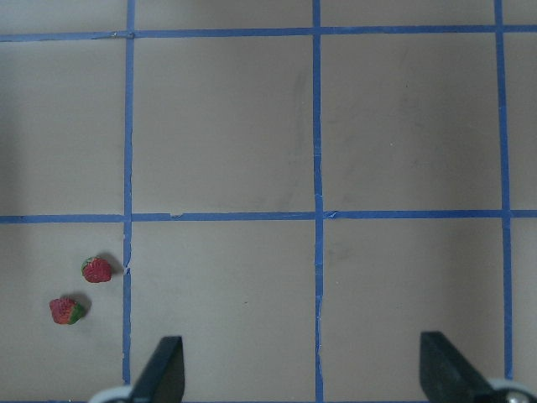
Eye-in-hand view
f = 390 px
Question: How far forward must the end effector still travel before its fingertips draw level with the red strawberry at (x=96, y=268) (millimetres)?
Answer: 297

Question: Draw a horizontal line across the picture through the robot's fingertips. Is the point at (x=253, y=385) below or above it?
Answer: below

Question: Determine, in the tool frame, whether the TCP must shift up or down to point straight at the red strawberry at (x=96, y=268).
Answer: down

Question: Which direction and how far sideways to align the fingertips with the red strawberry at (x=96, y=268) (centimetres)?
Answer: 22.2 left

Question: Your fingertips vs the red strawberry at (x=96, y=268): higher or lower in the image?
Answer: lower

